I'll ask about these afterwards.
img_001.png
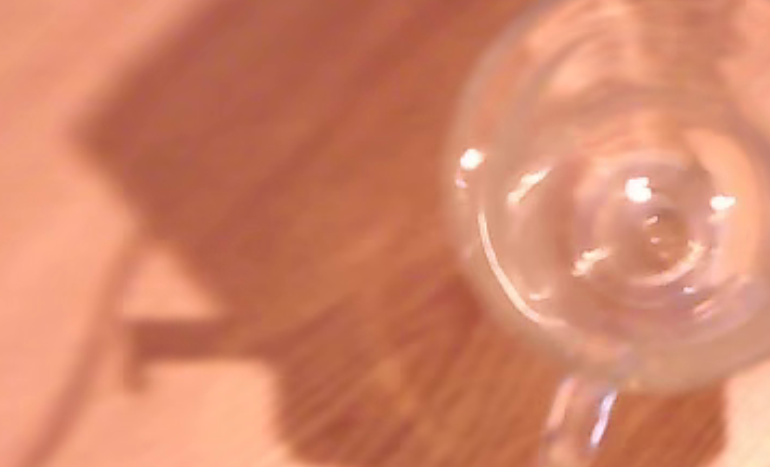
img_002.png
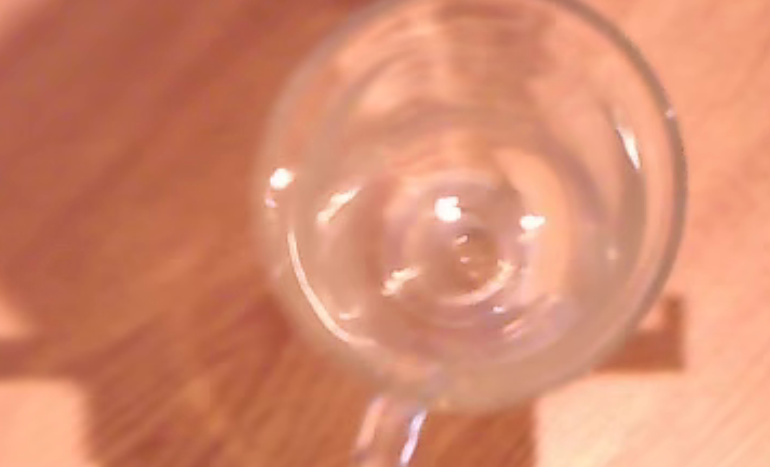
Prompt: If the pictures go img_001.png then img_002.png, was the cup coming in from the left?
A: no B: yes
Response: A

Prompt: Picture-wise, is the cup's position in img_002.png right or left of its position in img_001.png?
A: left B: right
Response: A

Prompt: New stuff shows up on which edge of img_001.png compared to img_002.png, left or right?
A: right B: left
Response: B

